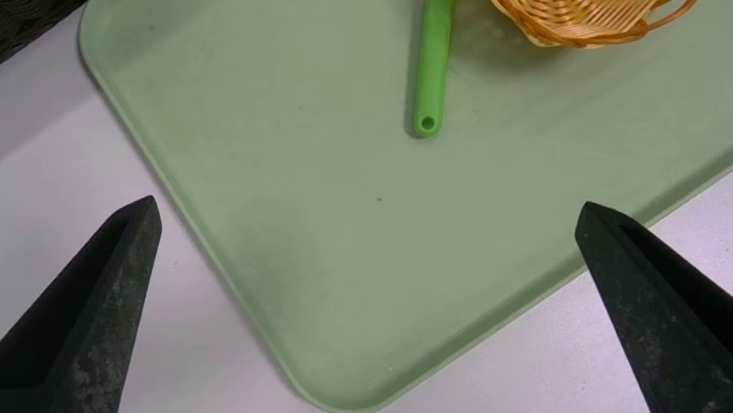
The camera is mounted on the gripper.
The green tray at (x=305, y=247) — depth in cm? No need to be exact. Answer in a sentence.
Answer: The camera is separated from the green tray at (x=305, y=247) by 29 cm.
Measure how far the green tray at (x=305, y=247) and the green-handled utensil at (x=433, y=61) are from each other. Report lengths in cm. No need to be exact. Answer in a sentence.
Answer: The vector from the green tray at (x=305, y=247) to the green-handled utensil at (x=433, y=61) has a length of 12 cm.
Can you estimate how far pixel (x=430, y=348) is from pixel (x=715, y=388) in cm? No need to be exact. Answer in a sentence.
Answer: In the real scene, pixel (x=715, y=388) and pixel (x=430, y=348) are separated by 21 cm, point to point.
Distance from camera: which is greater, pixel (x=715, y=388) or pixel (x=430, y=348)? Answer in a sentence.
Answer: In this photo, of pixel (x=715, y=388) and pixel (x=430, y=348), the more distant one is pixel (x=430, y=348).
